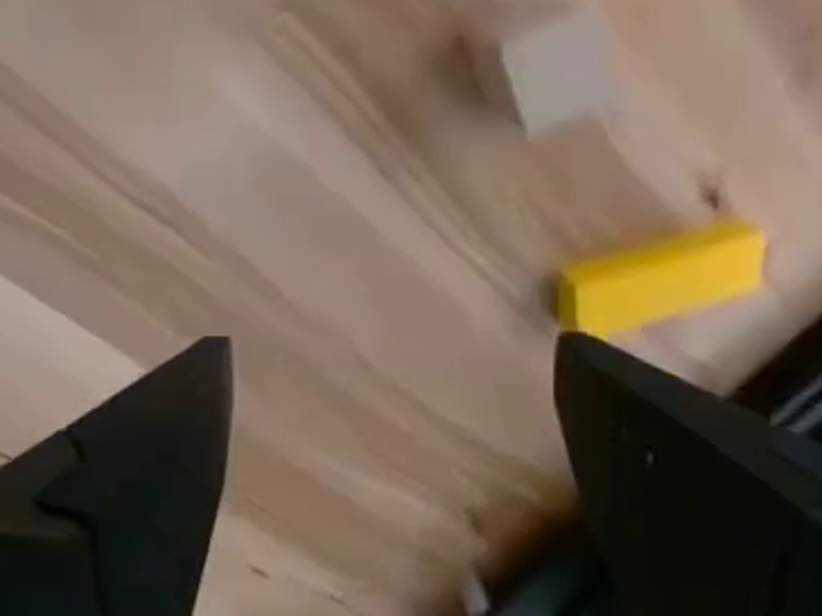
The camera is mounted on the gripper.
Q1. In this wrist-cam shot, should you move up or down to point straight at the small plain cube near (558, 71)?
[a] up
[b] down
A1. [a]

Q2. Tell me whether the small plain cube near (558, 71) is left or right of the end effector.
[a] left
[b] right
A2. [b]

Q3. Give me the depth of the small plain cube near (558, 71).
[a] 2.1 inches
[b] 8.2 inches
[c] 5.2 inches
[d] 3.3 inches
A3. [b]

